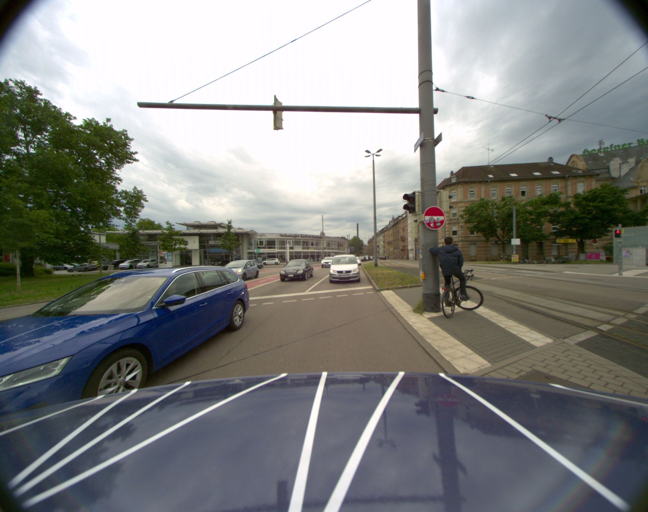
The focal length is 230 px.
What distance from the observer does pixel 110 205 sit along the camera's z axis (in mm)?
23033

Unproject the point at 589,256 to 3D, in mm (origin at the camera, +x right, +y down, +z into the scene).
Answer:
(43686, -272, 37596)

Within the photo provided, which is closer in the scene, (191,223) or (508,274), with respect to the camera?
(508,274)

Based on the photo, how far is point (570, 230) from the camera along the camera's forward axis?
35.0 meters

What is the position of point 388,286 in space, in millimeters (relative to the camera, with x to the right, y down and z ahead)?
(3031, 1322, 10846)

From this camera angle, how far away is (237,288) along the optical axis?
5451 millimetres

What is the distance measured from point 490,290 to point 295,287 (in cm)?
931

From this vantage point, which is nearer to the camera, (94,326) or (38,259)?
(94,326)

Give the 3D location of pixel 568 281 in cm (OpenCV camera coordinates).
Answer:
(1341, 128, 1256)

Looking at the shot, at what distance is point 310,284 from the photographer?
13.5m

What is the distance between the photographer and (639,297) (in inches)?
316

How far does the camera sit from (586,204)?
3351 cm

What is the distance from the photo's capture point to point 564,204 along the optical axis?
34398 millimetres

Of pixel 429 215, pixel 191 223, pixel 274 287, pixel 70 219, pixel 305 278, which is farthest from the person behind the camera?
pixel 191 223

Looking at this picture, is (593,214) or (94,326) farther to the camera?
(593,214)

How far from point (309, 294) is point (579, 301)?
9444 mm

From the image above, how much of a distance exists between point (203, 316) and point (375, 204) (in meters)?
26.9

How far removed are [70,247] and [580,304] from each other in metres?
38.1

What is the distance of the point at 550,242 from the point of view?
42293 mm

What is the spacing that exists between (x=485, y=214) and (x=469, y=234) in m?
10.9

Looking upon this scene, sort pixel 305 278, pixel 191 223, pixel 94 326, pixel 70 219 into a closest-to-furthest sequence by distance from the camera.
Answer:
1. pixel 94 326
2. pixel 305 278
3. pixel 70 219
4. pixel 191 223

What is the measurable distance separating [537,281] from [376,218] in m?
17.2

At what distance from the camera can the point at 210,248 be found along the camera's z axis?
59104 mm
